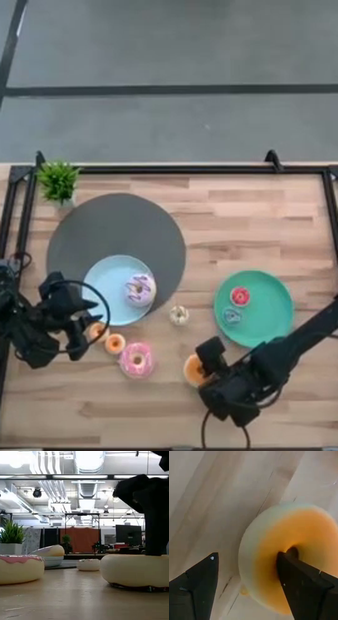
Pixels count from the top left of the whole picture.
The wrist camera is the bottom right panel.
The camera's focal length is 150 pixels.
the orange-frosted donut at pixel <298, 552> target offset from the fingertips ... right: 35 millimeters, up: 5 millimeters and forward: 5 millimeters
